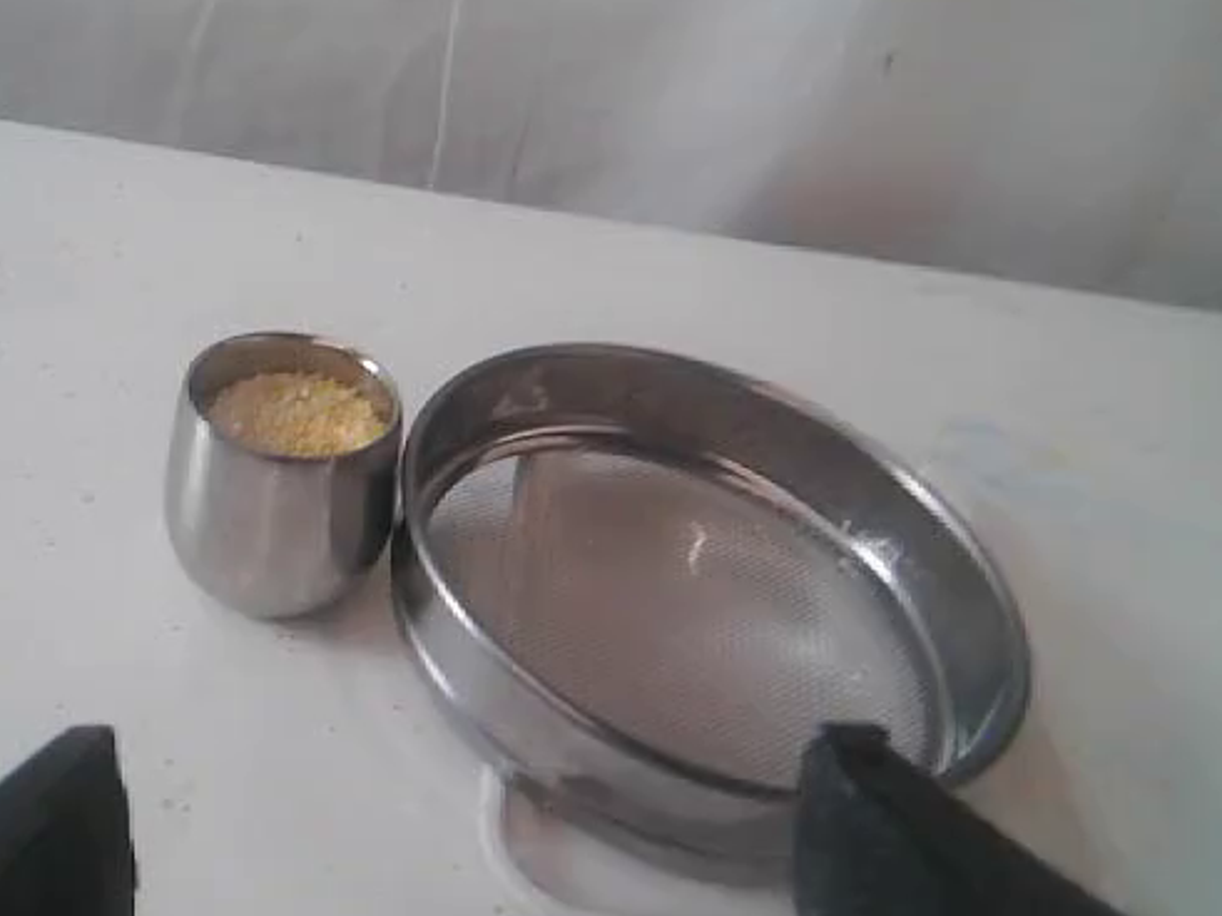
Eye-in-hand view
the cup width: 3 inches
the cup measured length: 4 inches
the tray depth (from camera): 14 inches
the cup range from camera: 15 inches
nearer of the sieve and the grains: The sieve
